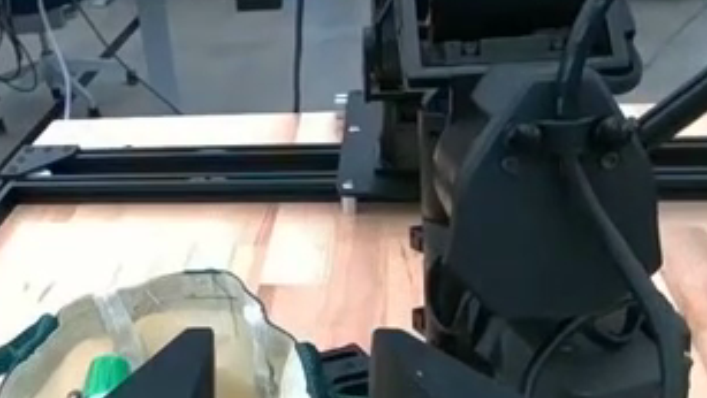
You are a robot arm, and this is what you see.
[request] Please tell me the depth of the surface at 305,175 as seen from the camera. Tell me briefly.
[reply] 0.66 m.
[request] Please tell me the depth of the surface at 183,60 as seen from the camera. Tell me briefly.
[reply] 3.31 m.
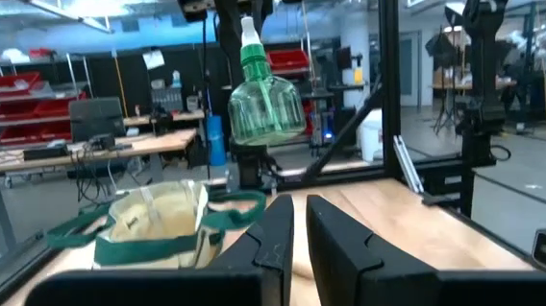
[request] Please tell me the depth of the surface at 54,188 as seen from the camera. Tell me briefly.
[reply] 3.81 m.
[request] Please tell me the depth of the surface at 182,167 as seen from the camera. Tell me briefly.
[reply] 3.95 m.
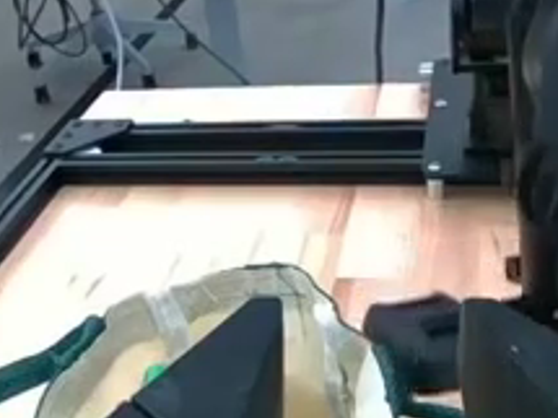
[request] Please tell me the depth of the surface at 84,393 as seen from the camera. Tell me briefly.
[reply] 0.30 m.
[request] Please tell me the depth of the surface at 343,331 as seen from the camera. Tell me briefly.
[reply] 0.29 m.
